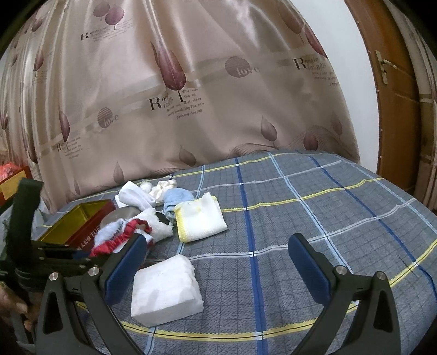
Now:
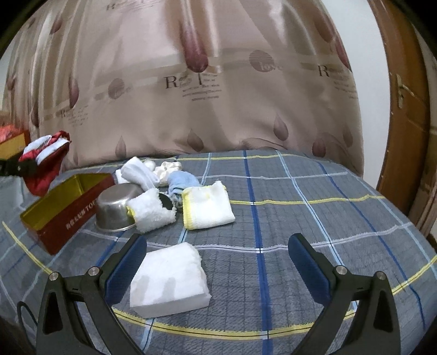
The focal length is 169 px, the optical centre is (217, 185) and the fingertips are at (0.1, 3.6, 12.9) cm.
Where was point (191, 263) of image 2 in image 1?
[183, 273]
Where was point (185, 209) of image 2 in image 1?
[179, 223]
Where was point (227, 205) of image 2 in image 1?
[218, 215]
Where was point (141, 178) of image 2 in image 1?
[137, 200]
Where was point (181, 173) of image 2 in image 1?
[174, 190]
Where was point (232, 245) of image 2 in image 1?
[226, 252]
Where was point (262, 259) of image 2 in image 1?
[255, 262]
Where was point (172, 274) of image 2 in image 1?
[166, 284]
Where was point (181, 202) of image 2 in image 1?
[175, 218]
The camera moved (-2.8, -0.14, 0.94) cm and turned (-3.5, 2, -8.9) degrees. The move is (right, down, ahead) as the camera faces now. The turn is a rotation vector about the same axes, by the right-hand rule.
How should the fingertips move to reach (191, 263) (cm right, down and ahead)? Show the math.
In image 1: (183, 273)
Lens distortion: too large to triangulate
Estimated depth ≈ 14.6 cm
Right of the camera ≈ -2.5 cm
Down from the camera ≈ 7.4 cm
Offset = (right, down, depth) - fingertips = (-2.5, 7.4, 14.6) - (0.1, 3.6, 12.9) = (-2.6, 3.8, 1.7) cm
Would the fingertips close on that exact spot? no
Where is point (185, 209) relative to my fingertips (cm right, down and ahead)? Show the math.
In image 1: (179, 223)
Lens distortion: too large to triangulate
Estimated depth ≈ 23.7 cm
Right of the camera = (x - centre x) · depth / focal length = (185 - 217) · 23.7 / 169 = -4.5 cm
Down from the camera = (y - centre y) · depth / focal length = (209 - 185) · 23.7 / 169 = 3.4 cm
Offset = (right, down, depth) - fingertips = (-4.5, 3.4, 23.7) - (0.1, 3.6, 12.9) = (-4.6, -0.2, 10.8) cm
Would the fingertips close on that exact spot? no
